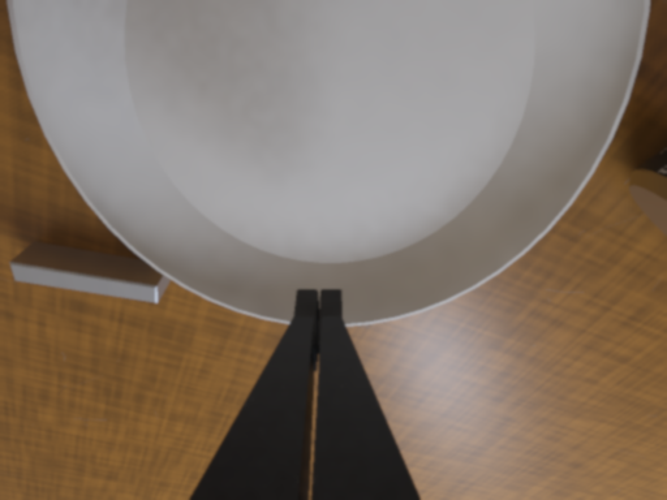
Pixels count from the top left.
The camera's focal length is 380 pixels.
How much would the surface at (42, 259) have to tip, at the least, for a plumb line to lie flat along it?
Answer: 0 deg
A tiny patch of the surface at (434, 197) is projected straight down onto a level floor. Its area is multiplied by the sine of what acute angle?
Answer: 90 deg
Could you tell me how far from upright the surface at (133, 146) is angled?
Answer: 60 deg
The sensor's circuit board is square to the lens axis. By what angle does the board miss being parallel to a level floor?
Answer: 34 deg
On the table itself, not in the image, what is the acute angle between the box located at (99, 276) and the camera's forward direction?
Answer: 77 deg
